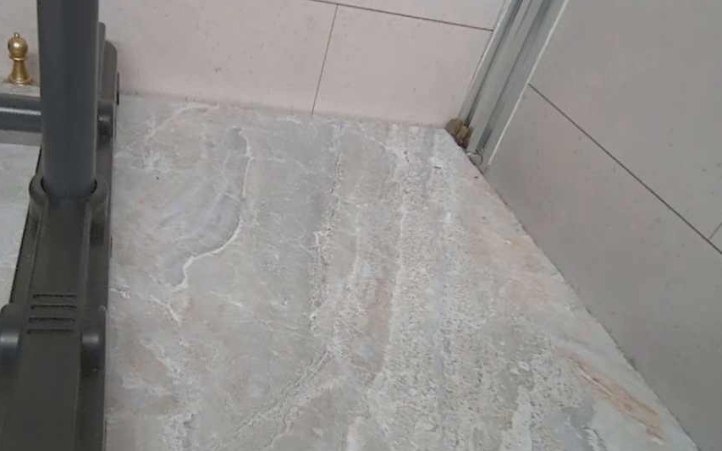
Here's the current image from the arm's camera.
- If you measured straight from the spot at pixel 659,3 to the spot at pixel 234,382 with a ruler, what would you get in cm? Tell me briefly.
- Around 31.3 centimeters, point to point.
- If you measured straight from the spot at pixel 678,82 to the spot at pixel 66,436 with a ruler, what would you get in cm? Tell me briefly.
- Around 34.7 centimeters, point to point.
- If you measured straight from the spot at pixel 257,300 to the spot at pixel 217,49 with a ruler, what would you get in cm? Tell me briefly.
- Around 23.5 centimeters, point to point.
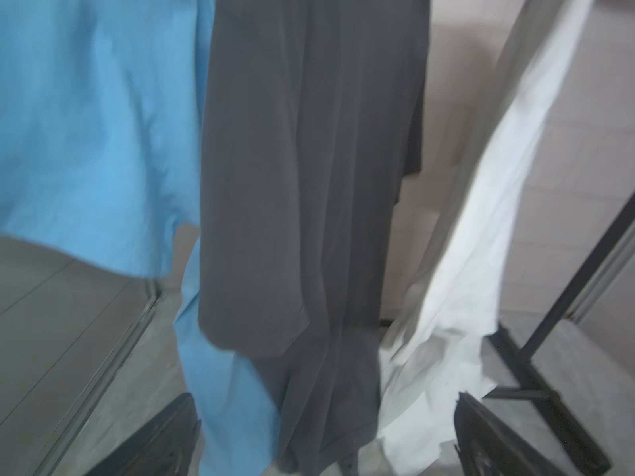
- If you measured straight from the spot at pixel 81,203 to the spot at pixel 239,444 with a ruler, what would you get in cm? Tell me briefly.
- Around 34.7 centimeters, point to point.
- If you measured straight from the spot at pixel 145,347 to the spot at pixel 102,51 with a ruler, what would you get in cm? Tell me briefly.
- Around 50.1 centimeters, point to point.
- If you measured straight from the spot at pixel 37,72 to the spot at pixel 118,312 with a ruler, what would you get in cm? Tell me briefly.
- Around 45.7 centimeters, point to point.
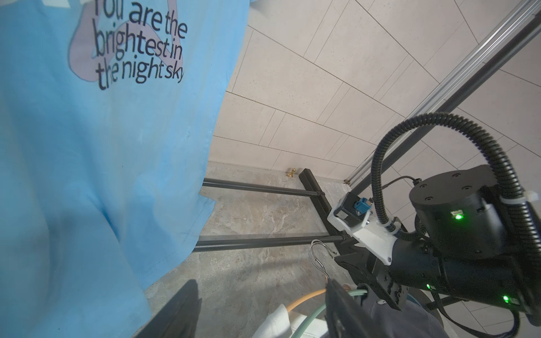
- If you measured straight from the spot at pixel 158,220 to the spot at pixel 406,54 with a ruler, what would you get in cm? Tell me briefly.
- Around 72.5 centimeters, point to point.
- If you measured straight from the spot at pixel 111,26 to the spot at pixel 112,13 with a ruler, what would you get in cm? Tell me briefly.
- Around 0.8 centimeters, point to point.
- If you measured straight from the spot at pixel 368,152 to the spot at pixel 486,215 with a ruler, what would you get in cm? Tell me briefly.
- Around 71.4 centimeters, point to point.
